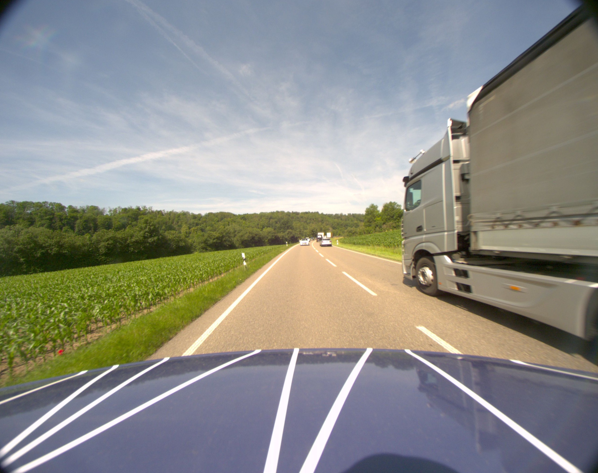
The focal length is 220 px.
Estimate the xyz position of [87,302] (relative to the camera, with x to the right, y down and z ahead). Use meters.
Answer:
(-8.61, 2.68, 8.64)

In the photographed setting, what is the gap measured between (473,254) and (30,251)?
68192 millimetres

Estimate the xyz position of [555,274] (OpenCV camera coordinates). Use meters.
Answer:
(3.94, 0.58, 3.35)

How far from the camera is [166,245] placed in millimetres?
66070

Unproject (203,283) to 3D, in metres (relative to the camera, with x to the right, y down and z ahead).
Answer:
(-4.92, 2.40, 10.99)

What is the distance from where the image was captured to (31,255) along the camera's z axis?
4277cm

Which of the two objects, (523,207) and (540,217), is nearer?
(540,217)

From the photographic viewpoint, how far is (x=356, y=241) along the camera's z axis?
39.4 m

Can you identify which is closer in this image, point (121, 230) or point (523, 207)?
point (523, 207)

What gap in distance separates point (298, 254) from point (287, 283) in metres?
13.4

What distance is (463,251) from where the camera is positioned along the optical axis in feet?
13.5

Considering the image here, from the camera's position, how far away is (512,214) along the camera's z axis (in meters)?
3.20

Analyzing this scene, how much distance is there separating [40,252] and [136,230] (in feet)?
60.3

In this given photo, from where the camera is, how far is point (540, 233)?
2.83 m

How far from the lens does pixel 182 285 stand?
34.0 ft

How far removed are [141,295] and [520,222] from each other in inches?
412

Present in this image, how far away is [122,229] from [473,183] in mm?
75546

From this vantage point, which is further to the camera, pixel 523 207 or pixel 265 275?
pixel 265 275

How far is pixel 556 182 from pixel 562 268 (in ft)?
3.97

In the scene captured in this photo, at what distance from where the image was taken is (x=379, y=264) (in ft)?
40.8

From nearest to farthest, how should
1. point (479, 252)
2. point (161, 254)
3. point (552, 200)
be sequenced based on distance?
point (552, 200) → point (479, 252) → point (161, 254)

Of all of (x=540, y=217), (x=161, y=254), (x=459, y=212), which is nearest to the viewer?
(x=540, y=217)

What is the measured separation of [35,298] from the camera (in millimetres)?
11110
